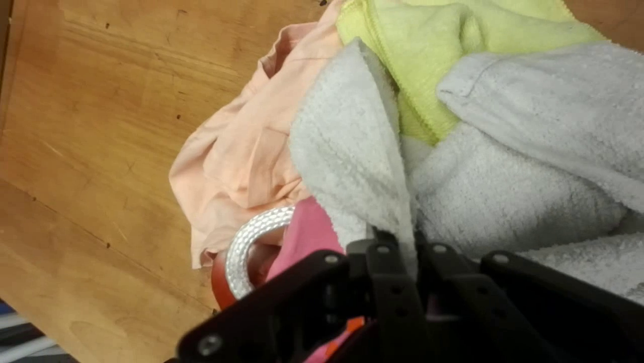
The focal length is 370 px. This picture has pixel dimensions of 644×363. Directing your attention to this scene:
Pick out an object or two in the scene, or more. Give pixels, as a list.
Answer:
- white rope [236,261]

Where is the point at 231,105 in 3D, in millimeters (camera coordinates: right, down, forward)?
(-73, -62, 291)

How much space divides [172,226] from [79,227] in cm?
13.8

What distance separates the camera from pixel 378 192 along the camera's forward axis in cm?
15.0

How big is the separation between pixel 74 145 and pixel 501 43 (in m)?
0.455

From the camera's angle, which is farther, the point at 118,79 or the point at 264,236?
the point at 118,79

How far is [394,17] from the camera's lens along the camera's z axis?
0.217 meters

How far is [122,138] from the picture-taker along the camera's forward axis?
40.6 cm

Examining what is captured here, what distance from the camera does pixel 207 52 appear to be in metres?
0.363

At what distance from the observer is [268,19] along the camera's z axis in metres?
0.337

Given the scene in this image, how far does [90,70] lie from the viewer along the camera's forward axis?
1.385ft

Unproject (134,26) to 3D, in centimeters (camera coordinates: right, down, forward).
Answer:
(-20.3, -16.8, 39.6)

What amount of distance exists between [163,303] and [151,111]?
20.3 centimetres

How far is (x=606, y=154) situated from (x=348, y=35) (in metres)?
0.166

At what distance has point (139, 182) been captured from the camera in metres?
0.398

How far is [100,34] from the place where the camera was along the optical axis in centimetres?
41.5

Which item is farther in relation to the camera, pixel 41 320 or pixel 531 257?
pixel 41 320

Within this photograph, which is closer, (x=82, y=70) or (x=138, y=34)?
(x=138, y=34)
